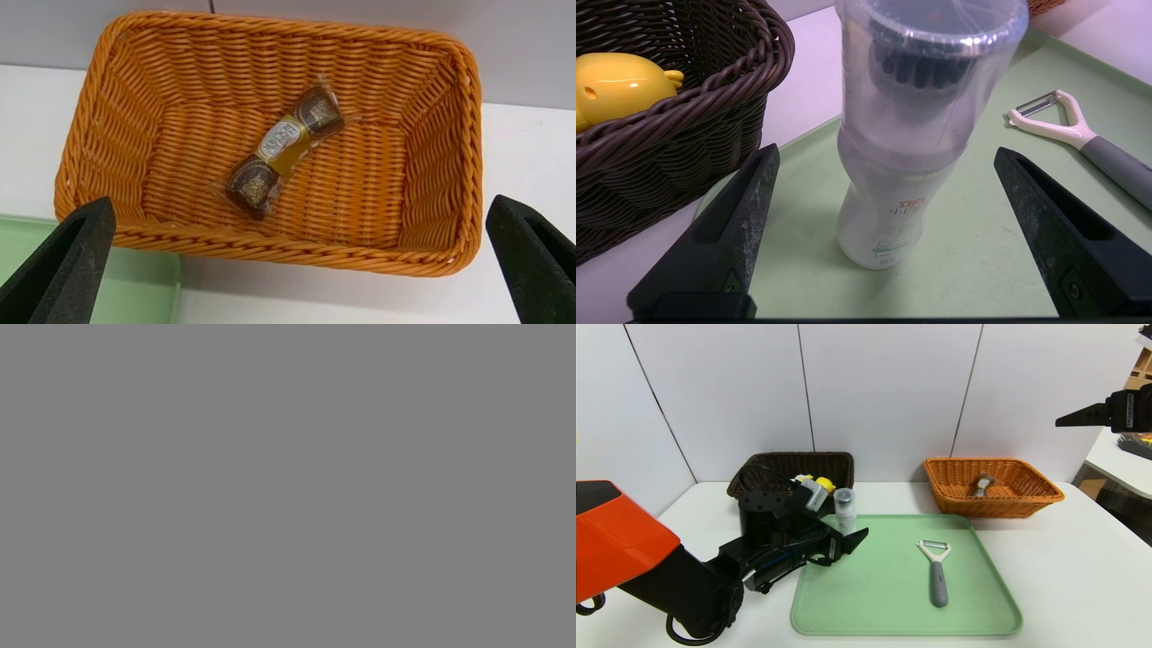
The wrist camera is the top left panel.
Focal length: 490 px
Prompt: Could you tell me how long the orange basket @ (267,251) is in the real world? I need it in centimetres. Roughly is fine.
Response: close to 30 centimetres

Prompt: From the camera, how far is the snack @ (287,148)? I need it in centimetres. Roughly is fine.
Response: The camera is 39 centimetres from the snack @ (287,148).

